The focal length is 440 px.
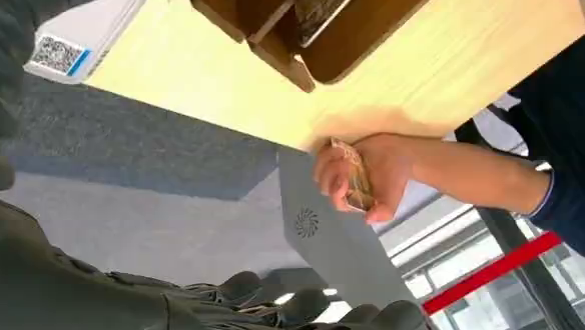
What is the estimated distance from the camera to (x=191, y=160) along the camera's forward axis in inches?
69.79

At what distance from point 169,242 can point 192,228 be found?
16.1cm

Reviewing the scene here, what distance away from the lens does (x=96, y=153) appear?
1555 mm

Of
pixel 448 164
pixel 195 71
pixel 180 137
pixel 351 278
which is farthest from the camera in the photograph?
pixel 180 137

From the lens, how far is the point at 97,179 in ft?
5.51

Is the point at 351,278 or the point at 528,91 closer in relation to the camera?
the point at 528,91

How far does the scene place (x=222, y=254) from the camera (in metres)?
2.74

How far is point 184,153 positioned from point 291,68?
1610 millimetres

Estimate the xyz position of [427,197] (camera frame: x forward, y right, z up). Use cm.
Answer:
(317.1, 99.9, -24.3)

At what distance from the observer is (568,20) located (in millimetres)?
461

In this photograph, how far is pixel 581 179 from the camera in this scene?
1.915 feet

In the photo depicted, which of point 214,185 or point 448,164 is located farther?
point 214,185

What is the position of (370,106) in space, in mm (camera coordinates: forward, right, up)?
(455, 81, 61)

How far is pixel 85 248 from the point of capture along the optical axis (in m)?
2.07

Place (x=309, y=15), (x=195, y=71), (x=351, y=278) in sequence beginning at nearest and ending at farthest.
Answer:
1. (x=309, y=15)
2. (x=195, y=71)
3. (x=351, y=278)

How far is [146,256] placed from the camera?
2366 mm

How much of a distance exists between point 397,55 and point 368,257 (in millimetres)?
935

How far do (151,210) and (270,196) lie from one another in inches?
24.08

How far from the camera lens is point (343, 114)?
1.463ft

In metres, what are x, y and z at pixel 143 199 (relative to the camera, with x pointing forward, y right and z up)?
(1.902, -0.647, -0.153)

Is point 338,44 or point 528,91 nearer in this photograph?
point 338,44

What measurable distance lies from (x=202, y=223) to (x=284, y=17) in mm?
2198

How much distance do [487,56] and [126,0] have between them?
0.37 meters
